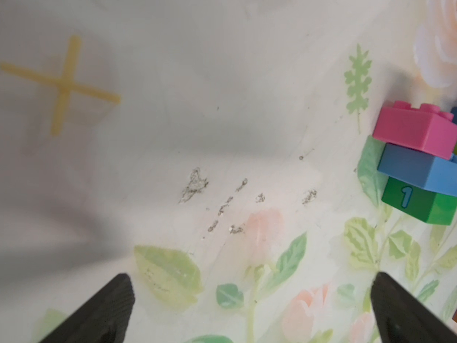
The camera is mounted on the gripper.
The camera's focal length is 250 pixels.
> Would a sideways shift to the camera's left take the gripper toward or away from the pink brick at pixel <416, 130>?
away from
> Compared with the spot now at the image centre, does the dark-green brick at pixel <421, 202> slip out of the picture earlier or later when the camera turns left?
earlier
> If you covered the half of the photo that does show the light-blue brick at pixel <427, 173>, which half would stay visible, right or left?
left
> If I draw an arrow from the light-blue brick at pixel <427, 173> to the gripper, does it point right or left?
left
